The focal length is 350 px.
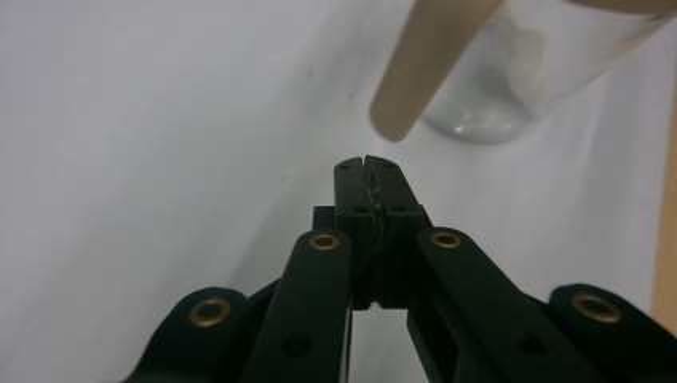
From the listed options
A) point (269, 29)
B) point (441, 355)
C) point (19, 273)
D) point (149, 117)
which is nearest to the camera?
point (441, 355)

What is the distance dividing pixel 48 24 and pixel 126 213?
9.9 cm

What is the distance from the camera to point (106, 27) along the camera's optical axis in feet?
0.519

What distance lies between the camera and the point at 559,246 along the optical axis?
15.3cm

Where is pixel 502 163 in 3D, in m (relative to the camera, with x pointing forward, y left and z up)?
(0.163, -0.077, 0.013)

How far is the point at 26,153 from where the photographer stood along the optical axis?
13.4cm

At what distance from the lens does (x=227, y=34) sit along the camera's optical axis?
0.166m

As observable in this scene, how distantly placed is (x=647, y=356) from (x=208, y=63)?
0.173m

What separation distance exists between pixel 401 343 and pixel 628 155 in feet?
0.497

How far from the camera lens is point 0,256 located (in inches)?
4.79

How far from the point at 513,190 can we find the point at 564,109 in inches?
2.34

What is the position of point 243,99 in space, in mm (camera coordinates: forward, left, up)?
(155, 43, 41)

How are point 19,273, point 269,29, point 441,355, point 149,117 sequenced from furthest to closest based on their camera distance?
point 269,29, point 149,117, point 19,273, point 441,355

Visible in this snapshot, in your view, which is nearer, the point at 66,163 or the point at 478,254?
the point at 478,254

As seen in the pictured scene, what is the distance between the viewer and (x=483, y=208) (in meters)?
0.154

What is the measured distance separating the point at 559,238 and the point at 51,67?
23.4cm

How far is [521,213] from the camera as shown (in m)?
0.156

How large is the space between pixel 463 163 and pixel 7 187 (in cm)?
18.5

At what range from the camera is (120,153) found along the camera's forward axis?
5.49 inches

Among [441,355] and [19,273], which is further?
[19,273]

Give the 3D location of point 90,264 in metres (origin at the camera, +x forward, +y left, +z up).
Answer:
(0.124, 0.090, -0.026)

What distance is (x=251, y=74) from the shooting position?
16.0 cm

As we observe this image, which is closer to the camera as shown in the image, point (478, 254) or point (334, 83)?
point (478, 254)
